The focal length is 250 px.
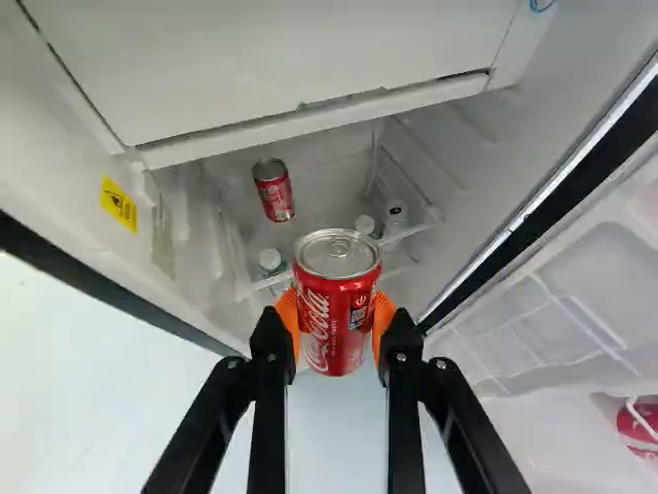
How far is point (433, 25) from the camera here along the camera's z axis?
179 millimetres

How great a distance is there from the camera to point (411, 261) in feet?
2.010

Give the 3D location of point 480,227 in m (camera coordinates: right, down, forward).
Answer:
(0.228, -0.050, 0.395)

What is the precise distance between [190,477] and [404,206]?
1.606 feet

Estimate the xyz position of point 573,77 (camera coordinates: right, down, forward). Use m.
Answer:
(0.219, -0.170, 0.221)

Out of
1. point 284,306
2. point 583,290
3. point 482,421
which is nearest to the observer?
point 482,421

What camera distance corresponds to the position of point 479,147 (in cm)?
33.8

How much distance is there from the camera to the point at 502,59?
235mm

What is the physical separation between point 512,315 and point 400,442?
0.341 meters

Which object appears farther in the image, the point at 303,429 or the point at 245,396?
the point at 303,429

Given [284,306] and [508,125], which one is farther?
[508,125]

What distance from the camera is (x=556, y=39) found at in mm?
219

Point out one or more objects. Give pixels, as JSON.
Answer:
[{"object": "red drink can", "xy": [338, 297]}]

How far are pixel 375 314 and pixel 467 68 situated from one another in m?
0.246

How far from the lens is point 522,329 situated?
0.341 metres

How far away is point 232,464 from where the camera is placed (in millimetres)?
568

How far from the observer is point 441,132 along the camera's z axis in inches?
15.24

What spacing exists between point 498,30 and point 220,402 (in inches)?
13.28
